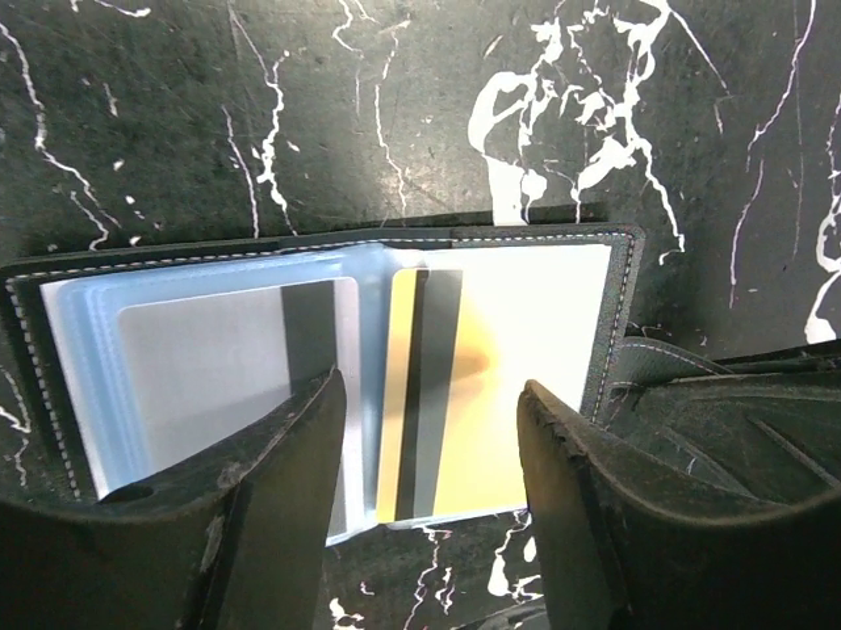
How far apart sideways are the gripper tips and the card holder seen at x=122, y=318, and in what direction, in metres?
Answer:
0.067 to the left
